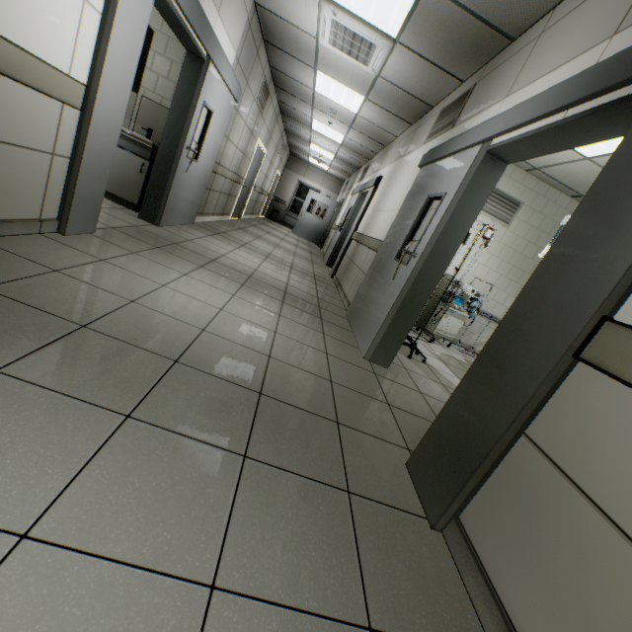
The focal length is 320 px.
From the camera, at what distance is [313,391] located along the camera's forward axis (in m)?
2.13

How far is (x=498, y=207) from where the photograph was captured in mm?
5699

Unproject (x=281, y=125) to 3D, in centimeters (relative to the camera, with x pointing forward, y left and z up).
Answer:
(1047, 113, 630)

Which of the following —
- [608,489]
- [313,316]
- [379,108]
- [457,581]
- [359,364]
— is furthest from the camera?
[379,108]

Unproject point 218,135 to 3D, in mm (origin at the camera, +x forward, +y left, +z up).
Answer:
(5074, 1562, 2894)

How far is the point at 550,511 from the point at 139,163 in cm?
534

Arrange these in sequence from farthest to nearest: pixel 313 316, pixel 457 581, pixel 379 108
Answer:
pixel 379 108
pixel 313 316
pixel 457 581

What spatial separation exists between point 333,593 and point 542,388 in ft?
3.47

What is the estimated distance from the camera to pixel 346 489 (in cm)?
145

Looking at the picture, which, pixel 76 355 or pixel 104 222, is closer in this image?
pixel 76 355

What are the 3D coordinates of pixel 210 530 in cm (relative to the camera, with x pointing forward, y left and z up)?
(102, 34, -69)

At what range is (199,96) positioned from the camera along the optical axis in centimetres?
390

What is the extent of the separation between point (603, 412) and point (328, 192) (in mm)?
16818

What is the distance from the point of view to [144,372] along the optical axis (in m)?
1.55

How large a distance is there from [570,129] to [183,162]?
4.16 metres

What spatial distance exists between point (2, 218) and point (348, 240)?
5.69m

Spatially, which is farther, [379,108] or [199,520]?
[379,108]

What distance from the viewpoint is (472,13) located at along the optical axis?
9.71ft

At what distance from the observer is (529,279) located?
1.51 metres

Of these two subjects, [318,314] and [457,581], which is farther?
[318,314]

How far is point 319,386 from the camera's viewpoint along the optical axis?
2229 millimetres

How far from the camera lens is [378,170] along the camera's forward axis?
744 centimetres

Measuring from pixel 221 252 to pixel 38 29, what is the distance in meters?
2.93
